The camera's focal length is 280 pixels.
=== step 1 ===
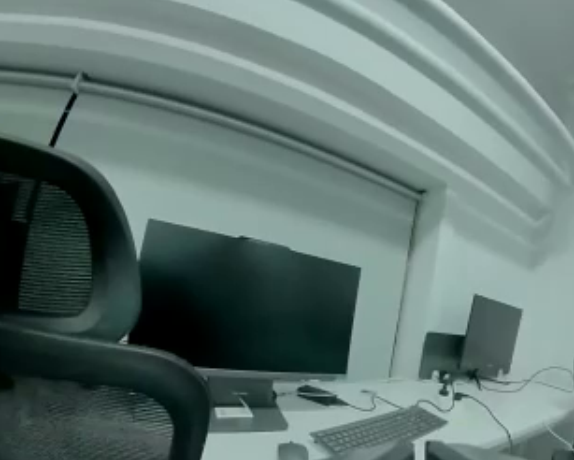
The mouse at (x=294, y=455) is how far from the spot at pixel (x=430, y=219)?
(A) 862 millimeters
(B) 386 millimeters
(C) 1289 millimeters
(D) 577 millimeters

C

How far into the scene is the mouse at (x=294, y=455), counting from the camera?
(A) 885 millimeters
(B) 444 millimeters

B

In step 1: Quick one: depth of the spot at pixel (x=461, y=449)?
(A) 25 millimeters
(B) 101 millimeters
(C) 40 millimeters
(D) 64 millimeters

D

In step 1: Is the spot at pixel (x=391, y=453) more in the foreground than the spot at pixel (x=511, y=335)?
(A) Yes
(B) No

A

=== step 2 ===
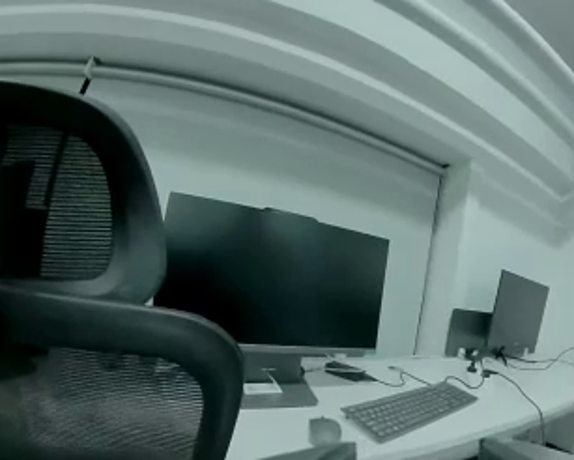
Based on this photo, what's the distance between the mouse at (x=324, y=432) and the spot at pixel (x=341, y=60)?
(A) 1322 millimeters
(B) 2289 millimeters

A

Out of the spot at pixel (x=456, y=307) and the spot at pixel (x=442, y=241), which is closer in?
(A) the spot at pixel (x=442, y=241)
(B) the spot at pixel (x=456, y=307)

B

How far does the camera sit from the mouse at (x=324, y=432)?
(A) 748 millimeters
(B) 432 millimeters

B

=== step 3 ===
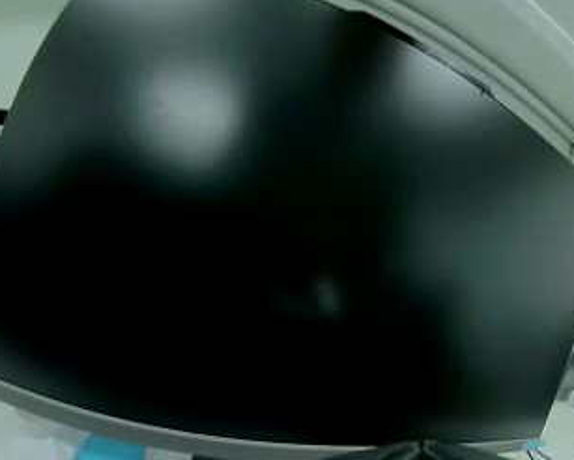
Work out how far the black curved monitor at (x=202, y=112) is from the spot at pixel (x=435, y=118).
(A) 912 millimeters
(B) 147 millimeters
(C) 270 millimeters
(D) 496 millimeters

B

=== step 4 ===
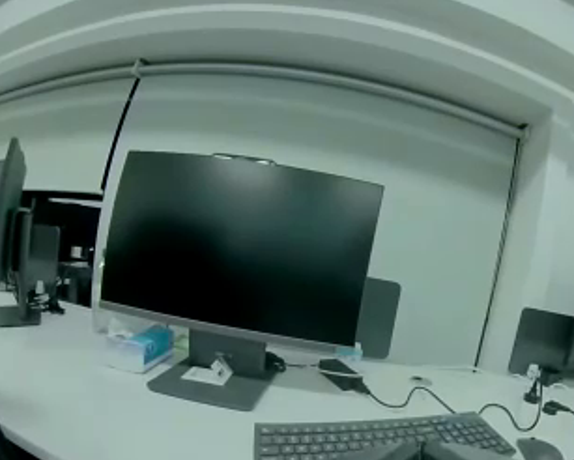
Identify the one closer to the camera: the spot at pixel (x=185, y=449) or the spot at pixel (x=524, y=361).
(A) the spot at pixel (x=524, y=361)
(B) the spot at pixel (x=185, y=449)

B

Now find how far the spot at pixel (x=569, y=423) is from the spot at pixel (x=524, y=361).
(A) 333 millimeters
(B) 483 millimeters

A

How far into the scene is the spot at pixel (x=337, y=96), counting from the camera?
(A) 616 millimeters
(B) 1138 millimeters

B

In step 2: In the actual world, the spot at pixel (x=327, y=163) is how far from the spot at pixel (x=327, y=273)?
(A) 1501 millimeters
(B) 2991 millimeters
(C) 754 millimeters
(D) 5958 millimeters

C

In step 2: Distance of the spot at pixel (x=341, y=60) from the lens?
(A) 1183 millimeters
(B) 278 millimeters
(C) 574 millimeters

A

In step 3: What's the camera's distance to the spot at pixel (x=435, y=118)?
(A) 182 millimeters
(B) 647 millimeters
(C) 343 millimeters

A

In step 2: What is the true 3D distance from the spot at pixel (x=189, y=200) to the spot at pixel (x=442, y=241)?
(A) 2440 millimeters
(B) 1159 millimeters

B

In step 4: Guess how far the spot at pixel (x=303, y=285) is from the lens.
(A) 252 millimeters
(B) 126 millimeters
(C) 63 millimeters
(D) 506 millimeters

D

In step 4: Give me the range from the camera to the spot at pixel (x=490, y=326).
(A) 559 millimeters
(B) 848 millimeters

B

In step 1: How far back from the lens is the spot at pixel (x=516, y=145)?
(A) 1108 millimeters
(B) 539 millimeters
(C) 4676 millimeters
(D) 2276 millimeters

A

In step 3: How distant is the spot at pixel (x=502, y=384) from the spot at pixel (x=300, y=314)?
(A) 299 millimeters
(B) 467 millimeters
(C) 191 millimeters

C

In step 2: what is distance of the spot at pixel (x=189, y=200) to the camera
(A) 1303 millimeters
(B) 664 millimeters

B

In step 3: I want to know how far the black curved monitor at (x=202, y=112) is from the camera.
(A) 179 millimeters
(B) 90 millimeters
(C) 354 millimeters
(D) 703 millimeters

A

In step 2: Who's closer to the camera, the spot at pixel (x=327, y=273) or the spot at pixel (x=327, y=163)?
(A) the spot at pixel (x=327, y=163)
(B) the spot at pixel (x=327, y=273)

B

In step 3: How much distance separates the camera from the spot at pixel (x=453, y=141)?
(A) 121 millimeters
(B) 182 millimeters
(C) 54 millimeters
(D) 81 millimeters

B

